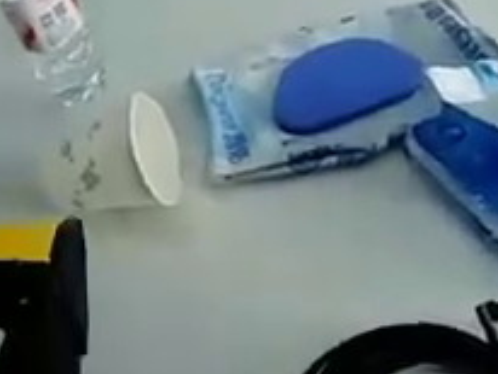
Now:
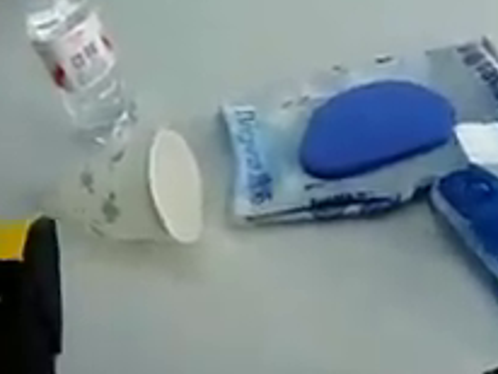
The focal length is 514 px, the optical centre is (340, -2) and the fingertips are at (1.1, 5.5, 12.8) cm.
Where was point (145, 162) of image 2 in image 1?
[124, 125]
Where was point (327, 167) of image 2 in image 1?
[301, 124]
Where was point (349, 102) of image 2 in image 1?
[317, 61]
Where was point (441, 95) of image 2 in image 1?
[405, 50]
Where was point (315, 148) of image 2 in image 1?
[287, 106]
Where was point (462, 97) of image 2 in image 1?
[427, 50]
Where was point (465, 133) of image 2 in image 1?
[437, 76]
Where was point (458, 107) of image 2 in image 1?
[424, 58]
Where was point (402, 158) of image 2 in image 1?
[374, 110]
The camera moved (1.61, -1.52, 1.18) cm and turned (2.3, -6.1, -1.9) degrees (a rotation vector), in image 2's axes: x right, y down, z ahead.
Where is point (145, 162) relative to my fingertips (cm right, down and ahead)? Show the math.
In image 1: (124, 125)
Lens distortion: noticeable, but triangulation still works here
With the camera's turn undone = (124, 125) rotated by (-2.3, 6.1, 1.9) degrees = (180, 136)
Disparity in x = 180 - 145 = 35 px
Pixels from centre = 180 - 340 = -160 px
Depth = (focal length * move right - pixels from centre * move ahead) / disparity = (514 * 1.61 - (-160) * 1.18) / 35 = (827.54 - (-188.8)) / 35 = 1016.34 / 35 = 29.0 cm
Right of the camera ≈ -12.1 cm
Down from the camera ≈ 10.2 cm
Offset = (right, down, depth) - fingertips = (-12.1, 10.2, 29.0) - (1.1, 5.5, 12.8) = (-13.2, 4.7, 16.2) cm
Between the fingers? no
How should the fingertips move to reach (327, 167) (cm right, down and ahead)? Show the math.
In image 1: (301, 124)
Lens distortion: small
With the camera's turn undone = (301, 124) rotated by (-2.3, 6.1, 1.9) degrees = (351, 145)
Disparity in x = 351 - 327 = 24 px
Pixels from centre = 351 - 340 = 11 px
Depth = (focal length * move right - pixels from centre * move ahead) / disparity = (514 * 1.61 - 11 * 1.18) / 24 = (827.54 - 12.98) / 24 = 814.56 / 24 = 33.9 cm
Right of the camera ≈ -0.9 cm
Down from the camera ≈ 11.7 cm
Offset = (right, down, depth) - fingertips = (-0.9, 11.7, 33.9) - (1.1, 5.5, 12.8) = (-2.0, 6.2, 21.1) cm
Between the fingers? no
